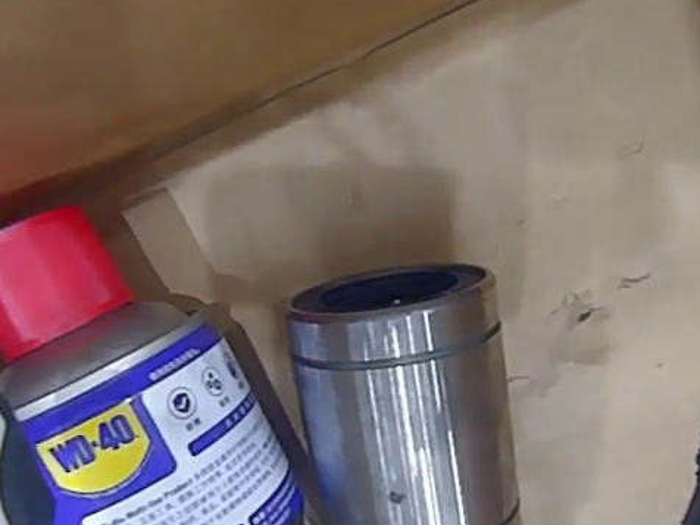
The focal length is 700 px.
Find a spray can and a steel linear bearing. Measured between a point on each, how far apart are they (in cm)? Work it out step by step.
Spray can: pixel (193, 515), depth ≈ 15.5 cm
Steel linear bearing: pixel (400, 421), depth ≈ 15.2 cm
Difference in the image plane ≈ 5.0 cm
Depth difference = 15.5 - 15.2 = 0.3 cm
Distance = √(difference in the image plane² + depth difference²) = √(5.0² + 0.3²) = 5.0 cm
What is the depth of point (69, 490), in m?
0.149
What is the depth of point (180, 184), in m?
0.193
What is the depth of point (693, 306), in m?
0.190
